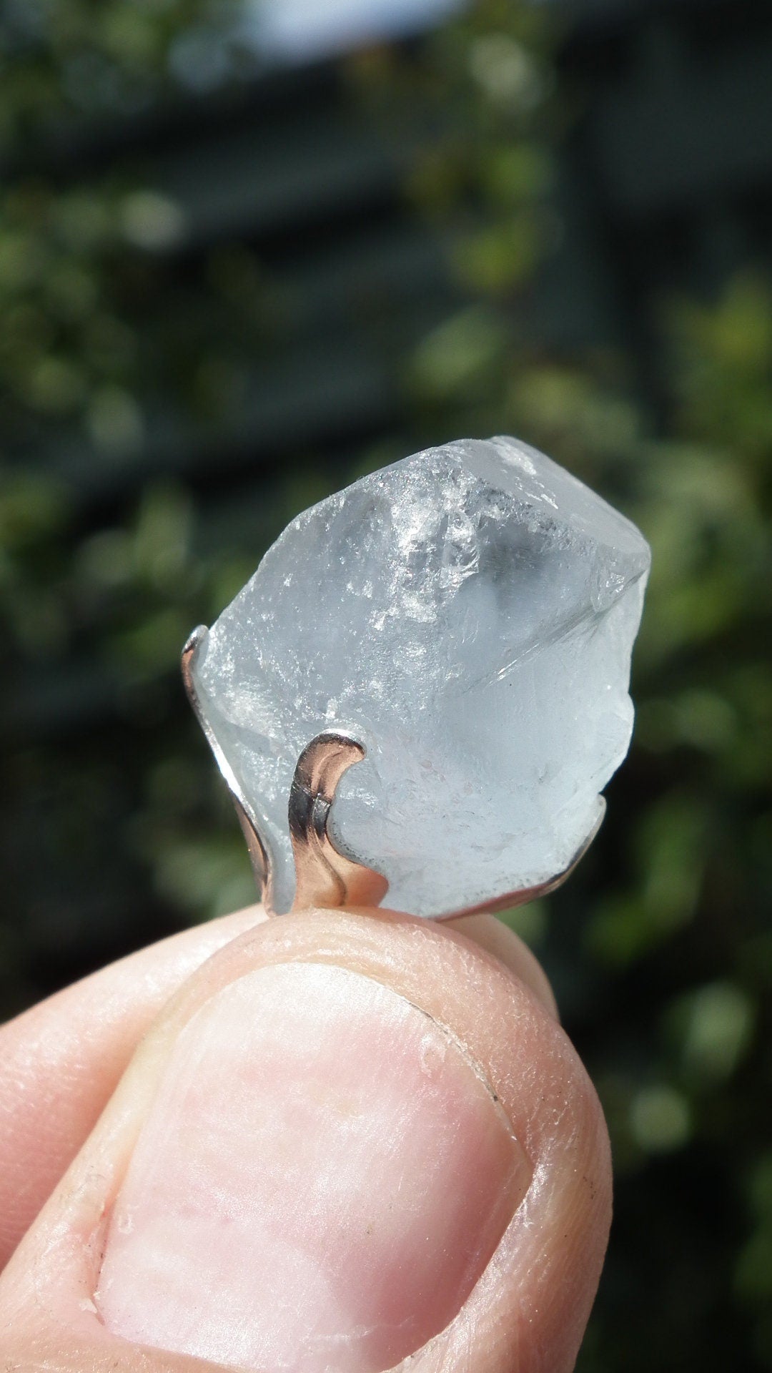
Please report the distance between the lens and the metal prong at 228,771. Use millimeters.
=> Approx. 85 millimeters
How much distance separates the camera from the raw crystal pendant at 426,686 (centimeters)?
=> Approx. 8.0 centimeters
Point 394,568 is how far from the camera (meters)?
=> Approx. 0.081 meters
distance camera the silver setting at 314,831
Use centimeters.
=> Approx. 8.0 centimeters
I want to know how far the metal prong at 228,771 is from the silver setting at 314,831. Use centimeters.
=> Approx. 0.7 centimeters
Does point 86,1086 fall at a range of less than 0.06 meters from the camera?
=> No
